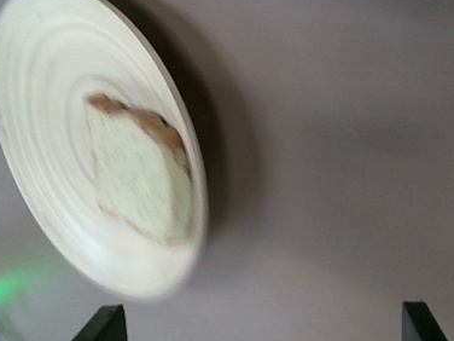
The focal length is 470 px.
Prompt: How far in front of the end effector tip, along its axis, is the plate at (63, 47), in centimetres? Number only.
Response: 28.3

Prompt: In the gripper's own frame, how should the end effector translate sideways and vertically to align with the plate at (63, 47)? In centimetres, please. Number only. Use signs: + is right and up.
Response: -20.1, 11.4

